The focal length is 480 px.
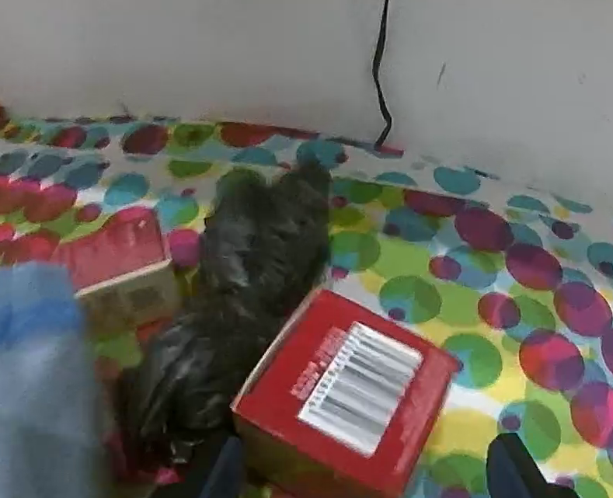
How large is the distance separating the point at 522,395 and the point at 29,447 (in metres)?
0.16

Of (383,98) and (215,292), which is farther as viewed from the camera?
(383,98)

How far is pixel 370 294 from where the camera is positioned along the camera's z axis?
0.607 feet

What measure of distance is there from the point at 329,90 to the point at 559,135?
122mm

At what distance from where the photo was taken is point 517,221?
216 millimetres

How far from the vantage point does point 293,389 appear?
10.8 centimetres

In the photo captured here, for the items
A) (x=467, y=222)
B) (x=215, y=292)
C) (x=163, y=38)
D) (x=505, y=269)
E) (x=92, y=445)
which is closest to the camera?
(x=92, y=445)

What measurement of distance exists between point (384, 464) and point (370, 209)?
141 mm

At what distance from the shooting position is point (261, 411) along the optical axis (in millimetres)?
104

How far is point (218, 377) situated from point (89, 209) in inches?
5.94

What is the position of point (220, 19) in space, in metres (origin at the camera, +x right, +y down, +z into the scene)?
(-0.048, -0.121, 0.226)

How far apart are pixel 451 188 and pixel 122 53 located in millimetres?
206

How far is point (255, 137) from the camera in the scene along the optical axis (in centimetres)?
25.6

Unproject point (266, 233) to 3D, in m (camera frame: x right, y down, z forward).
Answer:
(-0.012, -0.005, 0.145)

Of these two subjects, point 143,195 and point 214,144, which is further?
point 214,144

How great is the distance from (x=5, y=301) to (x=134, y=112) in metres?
0.21

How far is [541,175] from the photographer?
0.23 metres

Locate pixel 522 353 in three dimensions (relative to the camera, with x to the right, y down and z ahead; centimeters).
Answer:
(8.3, 3.9, 16.4)

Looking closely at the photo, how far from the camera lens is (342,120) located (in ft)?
0.82

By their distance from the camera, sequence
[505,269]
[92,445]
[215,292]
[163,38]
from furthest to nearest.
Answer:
[163,38] > [505,269] > [215,292] > [92,445]

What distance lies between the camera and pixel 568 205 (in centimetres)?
22.5

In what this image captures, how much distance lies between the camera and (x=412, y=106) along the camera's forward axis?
0.23m

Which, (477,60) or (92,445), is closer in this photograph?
(92,445)
